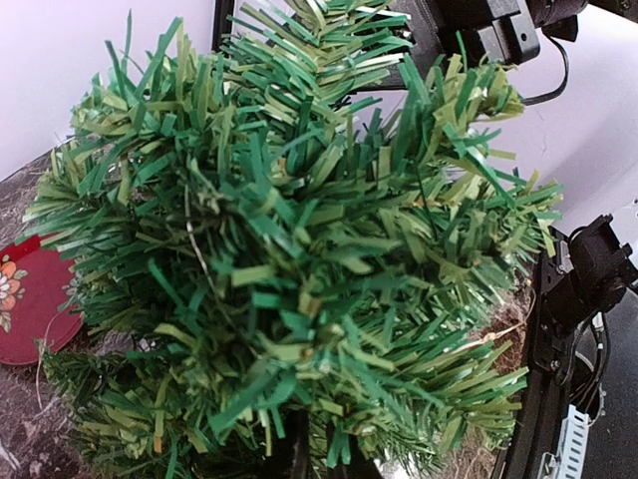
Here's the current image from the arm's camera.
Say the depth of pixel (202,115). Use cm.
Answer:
7.0 cm
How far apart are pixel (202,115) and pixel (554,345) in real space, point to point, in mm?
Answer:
438 mm
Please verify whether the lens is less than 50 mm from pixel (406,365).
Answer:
no
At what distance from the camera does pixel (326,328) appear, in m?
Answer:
0.055 m
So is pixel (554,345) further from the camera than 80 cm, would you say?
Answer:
no
